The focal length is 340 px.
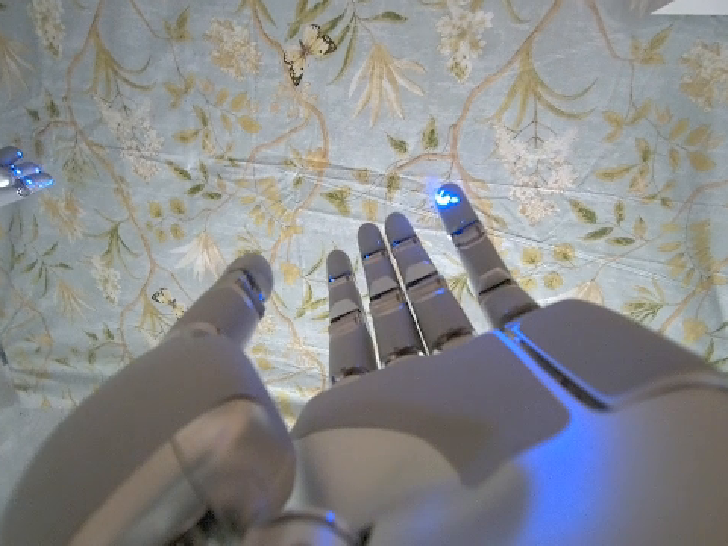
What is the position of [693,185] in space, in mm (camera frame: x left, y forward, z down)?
(-475, 479, -115)

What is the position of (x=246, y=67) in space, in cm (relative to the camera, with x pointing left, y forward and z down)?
(18.4, 54.2, -29.7)

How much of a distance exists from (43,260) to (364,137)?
749mm

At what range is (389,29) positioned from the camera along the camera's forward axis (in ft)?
1.605

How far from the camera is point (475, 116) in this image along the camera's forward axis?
1.644ft

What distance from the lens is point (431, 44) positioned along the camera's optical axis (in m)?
0.485

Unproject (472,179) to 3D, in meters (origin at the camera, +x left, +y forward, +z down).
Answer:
(-0.170, 0.527, -0.134)

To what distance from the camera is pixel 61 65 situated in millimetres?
602

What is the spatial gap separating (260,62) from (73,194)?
0.462 m

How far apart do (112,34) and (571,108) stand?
722mm

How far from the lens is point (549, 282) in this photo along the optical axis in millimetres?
552

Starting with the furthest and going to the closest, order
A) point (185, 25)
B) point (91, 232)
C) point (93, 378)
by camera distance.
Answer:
point (93, 378) → point (91, 232) → point (185, 25)

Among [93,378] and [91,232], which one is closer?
[91,232]

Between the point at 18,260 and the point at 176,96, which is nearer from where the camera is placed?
the point at 176,96

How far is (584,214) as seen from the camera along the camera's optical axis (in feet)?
1.683

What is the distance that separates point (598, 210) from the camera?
50.8cm

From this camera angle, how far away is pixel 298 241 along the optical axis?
61.5 centimetres

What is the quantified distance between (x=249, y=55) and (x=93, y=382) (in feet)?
2.634

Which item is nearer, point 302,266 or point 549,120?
point 549,120

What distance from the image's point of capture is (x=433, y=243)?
1.867 ft

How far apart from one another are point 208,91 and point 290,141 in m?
0.152

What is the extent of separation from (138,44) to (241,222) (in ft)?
0.979

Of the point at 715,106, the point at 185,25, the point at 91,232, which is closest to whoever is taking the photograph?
the point at 715,106
